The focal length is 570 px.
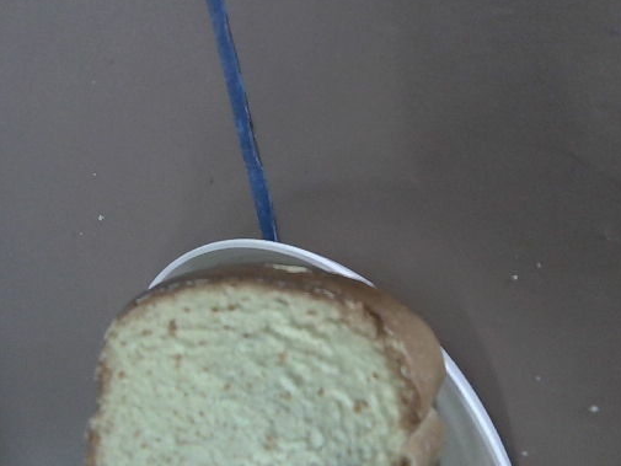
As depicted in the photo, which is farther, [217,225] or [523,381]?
[217,225]

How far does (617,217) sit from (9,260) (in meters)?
0.385

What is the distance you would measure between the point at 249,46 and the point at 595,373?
0.178m

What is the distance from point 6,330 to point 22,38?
0.210m

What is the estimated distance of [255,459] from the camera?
0.147 metres

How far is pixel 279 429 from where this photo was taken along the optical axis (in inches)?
5.66

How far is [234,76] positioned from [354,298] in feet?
0.457

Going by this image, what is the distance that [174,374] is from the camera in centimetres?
15.5

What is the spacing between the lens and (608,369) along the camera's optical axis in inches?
6.73

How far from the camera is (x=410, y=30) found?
190mm

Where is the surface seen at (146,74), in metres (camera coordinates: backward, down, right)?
(-0.280, -0.078, -0.080)

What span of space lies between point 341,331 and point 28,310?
32.9cm

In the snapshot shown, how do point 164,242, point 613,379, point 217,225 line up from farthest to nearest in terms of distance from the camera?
1. point 164,242
2. point 217,225
3. point 613,379

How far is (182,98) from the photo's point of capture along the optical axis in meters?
0.267

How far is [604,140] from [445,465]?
0.127 metres

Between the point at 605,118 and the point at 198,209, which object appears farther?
the point at 198,209

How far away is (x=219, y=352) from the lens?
0.149 m

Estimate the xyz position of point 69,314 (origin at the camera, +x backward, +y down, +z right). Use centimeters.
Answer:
(-36.6, 5.1, -15.1)

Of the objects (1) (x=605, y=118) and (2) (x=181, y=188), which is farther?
(2) (x=181, y=188)

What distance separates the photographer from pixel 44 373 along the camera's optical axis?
0.400 metres

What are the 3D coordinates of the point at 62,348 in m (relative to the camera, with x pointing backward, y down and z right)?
(-0.380, 0.075, -0.161)

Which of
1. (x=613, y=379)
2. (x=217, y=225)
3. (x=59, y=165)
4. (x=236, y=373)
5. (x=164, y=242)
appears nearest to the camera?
(x=236, y=373)

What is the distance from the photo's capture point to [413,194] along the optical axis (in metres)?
0.201
